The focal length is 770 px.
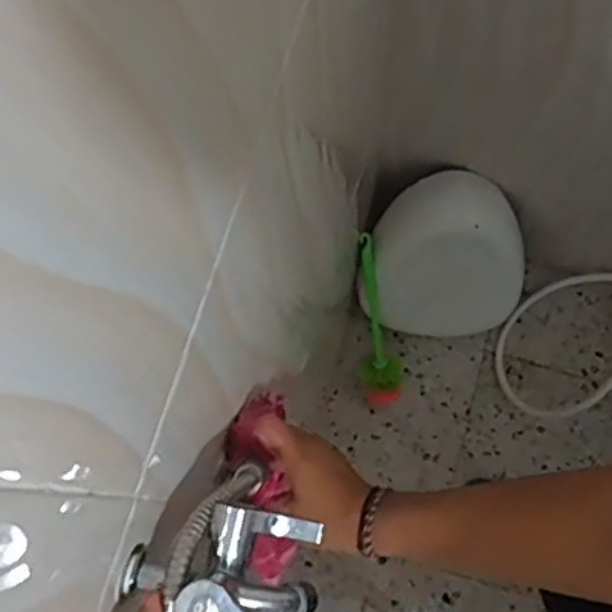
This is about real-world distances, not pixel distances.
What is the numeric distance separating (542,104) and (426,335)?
53.0 centimetres

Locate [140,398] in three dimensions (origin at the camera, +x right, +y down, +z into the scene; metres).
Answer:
(-0.082, 0.046, 0.392)

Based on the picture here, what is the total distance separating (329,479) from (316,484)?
1.1 centimetres

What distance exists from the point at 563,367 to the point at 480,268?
30.6 centimetres

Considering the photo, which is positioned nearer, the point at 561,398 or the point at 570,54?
the point at 570,54

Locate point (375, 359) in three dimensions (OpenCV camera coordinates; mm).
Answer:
(124, 94, 1330)

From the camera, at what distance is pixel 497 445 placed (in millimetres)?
1345

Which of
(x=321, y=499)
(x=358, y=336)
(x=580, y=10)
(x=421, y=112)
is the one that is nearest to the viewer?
(x=321, y=499)

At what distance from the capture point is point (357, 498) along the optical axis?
574 millimetres

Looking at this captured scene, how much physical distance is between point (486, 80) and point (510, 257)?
315 millimetres

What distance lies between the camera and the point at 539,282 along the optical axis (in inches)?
54.89

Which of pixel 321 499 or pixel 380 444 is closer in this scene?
pixel 321 499

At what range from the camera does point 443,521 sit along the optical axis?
51.7 centimetres

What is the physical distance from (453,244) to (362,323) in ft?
0.943

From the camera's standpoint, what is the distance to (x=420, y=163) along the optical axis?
1.181m

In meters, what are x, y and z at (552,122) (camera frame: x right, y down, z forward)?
(0.332, -0.246, 1.008)

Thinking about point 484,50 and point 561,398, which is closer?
point 484,50

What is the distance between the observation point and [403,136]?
113.0 centimetres

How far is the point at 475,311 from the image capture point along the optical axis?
4.326 ft

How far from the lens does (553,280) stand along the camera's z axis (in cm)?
138.4

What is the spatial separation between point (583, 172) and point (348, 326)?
510mm

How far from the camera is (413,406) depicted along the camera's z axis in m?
1.379

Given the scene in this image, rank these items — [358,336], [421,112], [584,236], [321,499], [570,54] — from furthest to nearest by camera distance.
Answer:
[358,336]
[584,236]
[421,112]
[570,54]
[321,499]
